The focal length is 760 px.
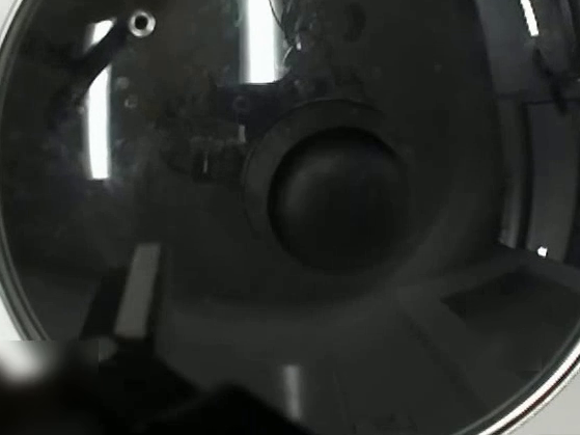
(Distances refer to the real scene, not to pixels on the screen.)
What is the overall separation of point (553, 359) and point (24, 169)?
0.21 m

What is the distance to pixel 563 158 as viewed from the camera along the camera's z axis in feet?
1.02

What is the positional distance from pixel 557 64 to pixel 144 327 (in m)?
0.23

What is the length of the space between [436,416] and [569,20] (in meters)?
0.16

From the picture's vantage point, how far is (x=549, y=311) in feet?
0.99

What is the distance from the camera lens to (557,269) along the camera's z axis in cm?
30.9

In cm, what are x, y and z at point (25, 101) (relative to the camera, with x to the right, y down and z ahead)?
(-10.0, -4.4, 28.0)

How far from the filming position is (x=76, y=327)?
28.9 centimetres

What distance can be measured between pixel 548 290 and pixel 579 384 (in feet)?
0.51

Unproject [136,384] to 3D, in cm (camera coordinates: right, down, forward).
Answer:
(-2.2, 2.4, 10.7)

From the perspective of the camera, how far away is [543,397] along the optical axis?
0.948ft

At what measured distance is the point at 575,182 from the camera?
1.007ft

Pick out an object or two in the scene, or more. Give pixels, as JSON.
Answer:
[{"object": "rounded black knob", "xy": [339, 197]}]

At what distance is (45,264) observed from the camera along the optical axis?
289 millimetres

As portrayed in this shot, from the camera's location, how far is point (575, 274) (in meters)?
0.30
